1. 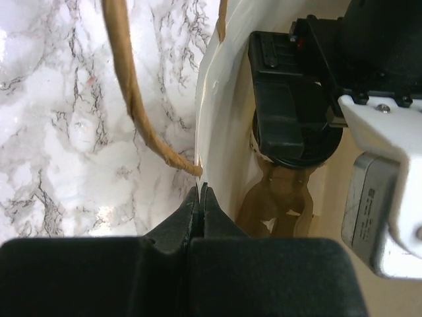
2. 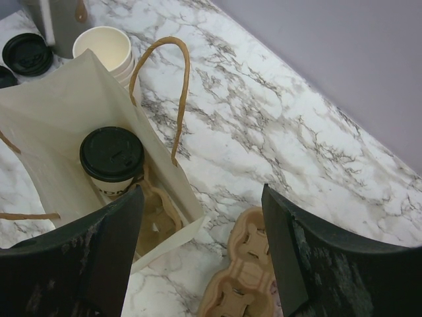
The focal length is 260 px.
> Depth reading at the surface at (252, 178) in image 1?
34.0 cm.
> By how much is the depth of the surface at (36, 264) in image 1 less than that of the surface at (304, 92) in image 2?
56.2 cm.
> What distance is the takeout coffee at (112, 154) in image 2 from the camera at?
37.1 cm.
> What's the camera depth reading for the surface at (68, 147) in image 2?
37.0 cm.
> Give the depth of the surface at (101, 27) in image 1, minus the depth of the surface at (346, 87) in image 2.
-26.0 cm.
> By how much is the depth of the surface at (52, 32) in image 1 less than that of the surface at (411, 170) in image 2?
29.0 cm.
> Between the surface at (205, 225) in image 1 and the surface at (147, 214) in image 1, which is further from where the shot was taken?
The surface at (147, 214) in image 1.
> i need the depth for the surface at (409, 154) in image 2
53.6 cm.
